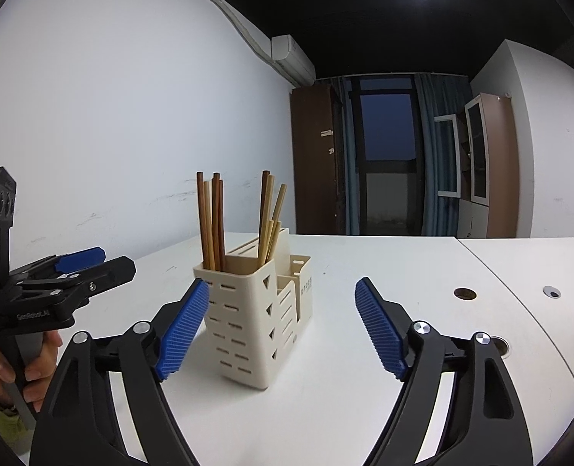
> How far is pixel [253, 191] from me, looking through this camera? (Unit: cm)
171.8
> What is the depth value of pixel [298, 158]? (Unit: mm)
2419
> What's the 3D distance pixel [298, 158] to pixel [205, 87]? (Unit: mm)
1434
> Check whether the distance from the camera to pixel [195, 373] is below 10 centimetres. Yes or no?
no
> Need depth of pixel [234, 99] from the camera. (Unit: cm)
140.4
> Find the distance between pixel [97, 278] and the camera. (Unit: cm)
10.1
